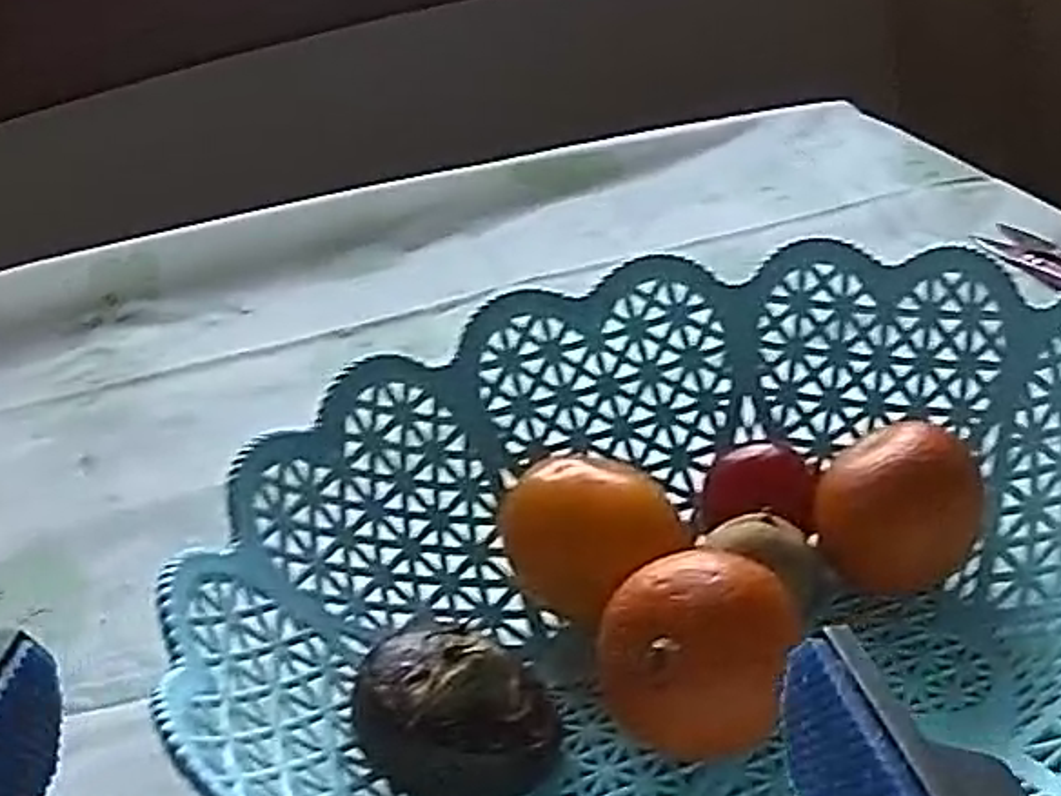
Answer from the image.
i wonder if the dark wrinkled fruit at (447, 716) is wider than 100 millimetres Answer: No
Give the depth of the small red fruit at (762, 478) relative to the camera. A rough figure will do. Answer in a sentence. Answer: In this image, the depth of the small red fruit at (762, 478) is roughly 24 centimetres.
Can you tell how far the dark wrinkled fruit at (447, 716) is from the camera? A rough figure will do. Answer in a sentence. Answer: Looking through the camera, the dark wrinkled fruit at (447, 716) is about 19 centimetres away.
